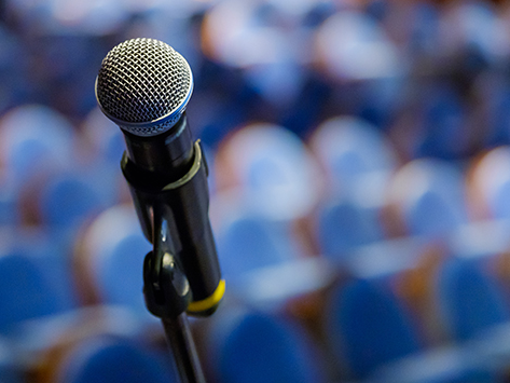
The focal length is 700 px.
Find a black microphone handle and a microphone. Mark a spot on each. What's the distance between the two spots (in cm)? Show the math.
Black microphone handle: pixel (178, 208), depth ≈ 38.7 cm
Microphone: pixel (163, 160), depth ≈ 37.4 cm
Gap in the image plane ≈ 2.7 cm
Depth gap = 38.7 − 37.4 = 1.3 cm
Distance = √(gap in the image plane² + depth gap²) = √(2.7² + 1.3²) = 3.0 cm
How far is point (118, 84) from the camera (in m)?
0.352
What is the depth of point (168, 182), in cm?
37.9
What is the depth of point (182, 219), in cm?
39.3
